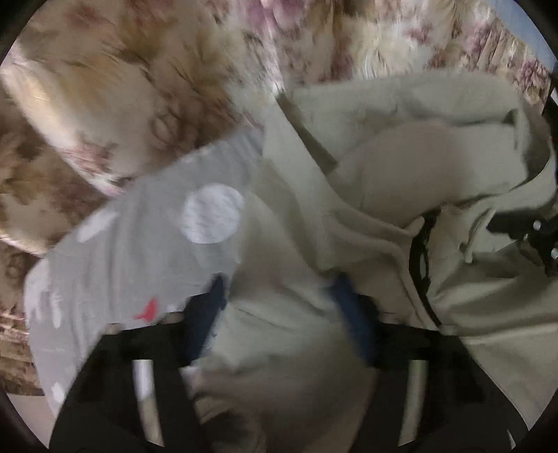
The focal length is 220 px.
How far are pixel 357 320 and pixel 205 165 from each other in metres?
0.186

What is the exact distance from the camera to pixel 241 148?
204 millimetres

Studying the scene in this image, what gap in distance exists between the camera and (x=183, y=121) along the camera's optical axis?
0.841ft

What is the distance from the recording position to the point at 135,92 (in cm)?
15.1

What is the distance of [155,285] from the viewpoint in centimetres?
15.2

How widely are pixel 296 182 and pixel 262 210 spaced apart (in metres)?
0.029

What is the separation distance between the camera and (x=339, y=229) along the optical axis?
0.120 metres

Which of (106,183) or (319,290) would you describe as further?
(106,183)

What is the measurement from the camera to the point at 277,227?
5.01 inches

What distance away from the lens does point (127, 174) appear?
19.2cm

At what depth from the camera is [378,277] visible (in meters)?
0.117

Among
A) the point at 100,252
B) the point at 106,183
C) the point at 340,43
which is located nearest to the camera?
the point at 100,252

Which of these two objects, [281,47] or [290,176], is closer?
[290,176]

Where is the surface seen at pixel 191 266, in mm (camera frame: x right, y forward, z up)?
(-69, 158, -34)

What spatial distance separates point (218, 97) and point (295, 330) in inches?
12.97

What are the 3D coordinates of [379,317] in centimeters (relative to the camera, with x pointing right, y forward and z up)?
(4.1, 7.6, -3.9)

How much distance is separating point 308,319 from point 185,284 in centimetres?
9.8
